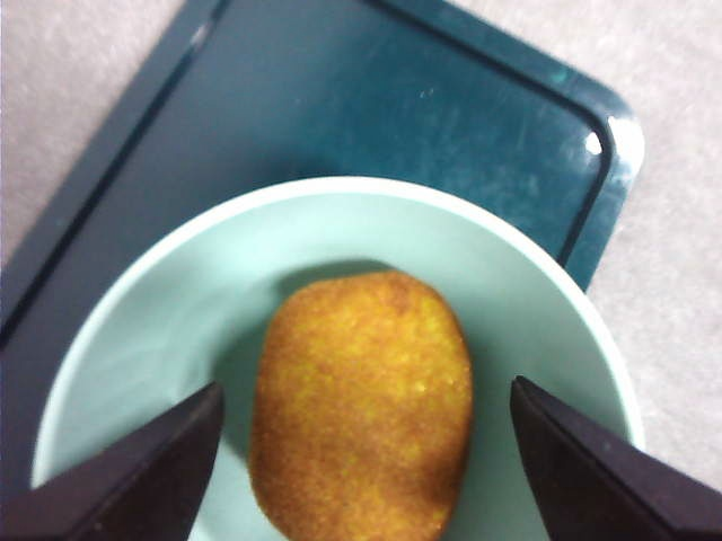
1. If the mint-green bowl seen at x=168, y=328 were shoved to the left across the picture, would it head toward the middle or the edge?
The edge
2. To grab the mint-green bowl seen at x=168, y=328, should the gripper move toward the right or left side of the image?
Left
